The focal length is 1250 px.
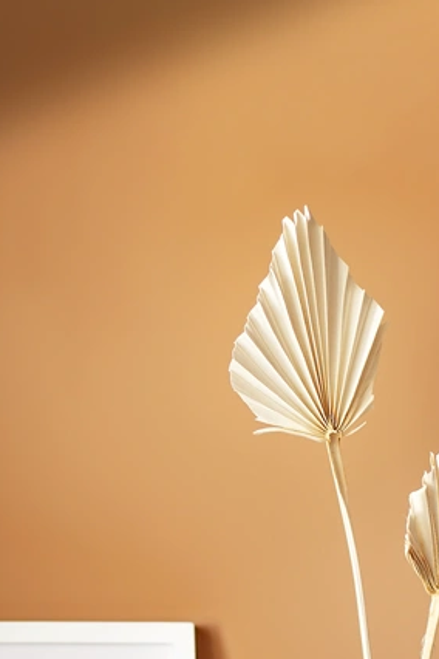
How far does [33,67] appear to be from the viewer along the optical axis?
1183 mm

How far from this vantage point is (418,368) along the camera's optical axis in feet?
3.82

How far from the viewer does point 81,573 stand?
1151mm

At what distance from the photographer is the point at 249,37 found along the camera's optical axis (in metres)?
1.19

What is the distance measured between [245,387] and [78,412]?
0.65 ft

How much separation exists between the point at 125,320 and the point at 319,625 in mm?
335

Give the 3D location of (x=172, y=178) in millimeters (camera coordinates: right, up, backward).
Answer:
(-44, 140, -1176)

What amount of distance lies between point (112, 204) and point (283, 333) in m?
0.25

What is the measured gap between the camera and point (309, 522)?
1156 millimetres

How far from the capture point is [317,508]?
116 centimetres

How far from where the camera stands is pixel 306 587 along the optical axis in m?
1.15

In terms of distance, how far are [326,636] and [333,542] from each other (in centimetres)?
9

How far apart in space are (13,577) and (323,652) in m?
0.30

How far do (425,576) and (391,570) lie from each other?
13 centimetres

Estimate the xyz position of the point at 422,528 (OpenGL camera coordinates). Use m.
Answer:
(0.16, -0.16, -1.01)

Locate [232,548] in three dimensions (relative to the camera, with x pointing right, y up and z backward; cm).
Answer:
(1, -20, -115)

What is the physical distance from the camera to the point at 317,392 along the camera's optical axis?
1.03 m

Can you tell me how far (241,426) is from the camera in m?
1.16
